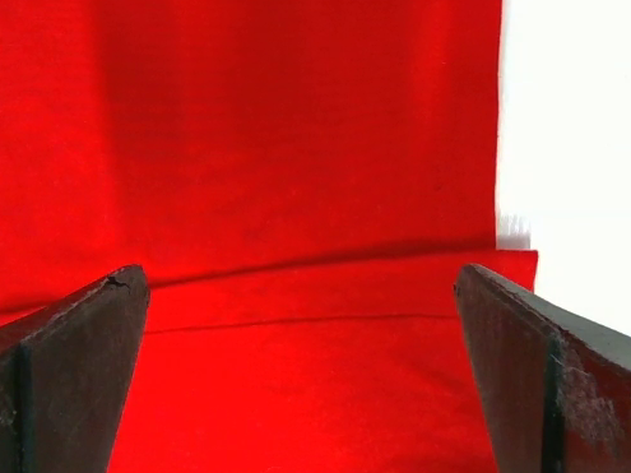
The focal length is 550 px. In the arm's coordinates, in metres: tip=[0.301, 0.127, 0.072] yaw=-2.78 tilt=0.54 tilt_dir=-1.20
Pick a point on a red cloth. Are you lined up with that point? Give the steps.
Red cloth: pixel (89, 84)
Going straight down, the gripper lands at: (303, 200)
Error right in the image ≈ -0.078 m
Error up in the image ≈ 0.045 m
Image right, in the arm's axes = (cos(yaw), sin(yaw)) = (cos(-2.78), sin(-2.78)) = (-0.935, -0.354)
Image up, in the arm's axes = (-sin(yaw), cos(yaw)) = (0.354, -0.935)
Move = error right × image right + error up × image up = -0.078 × (-0.935, -0.354) + 0.045 × (0.354, -0.935) = (0.089, -0.014) m
Goal = tip + move = (0.301, 0.127) + (0.089, -0.014) = (0.390, 0.113) m
Length of the move = √(0.089² + (-0.014)²) = 0.090 m
Lined up (within 0.02 m)? 0.090 ≥ 0.02, so no
